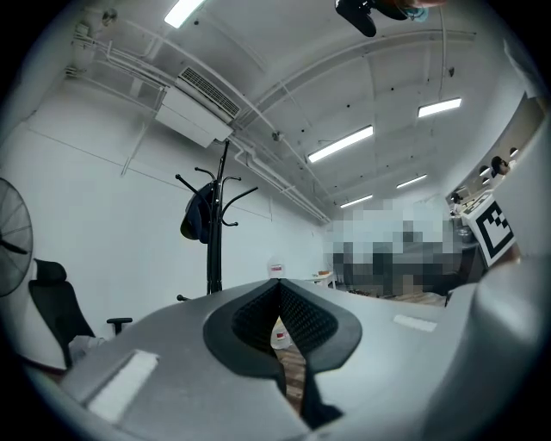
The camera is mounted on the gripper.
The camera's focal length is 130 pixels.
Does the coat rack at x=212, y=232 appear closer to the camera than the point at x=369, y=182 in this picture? Yes.
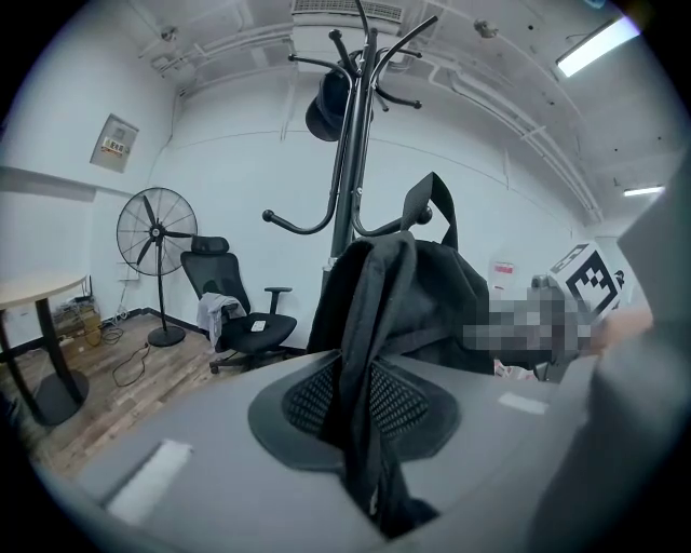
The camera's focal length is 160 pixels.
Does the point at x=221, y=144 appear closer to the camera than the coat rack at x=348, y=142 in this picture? No.
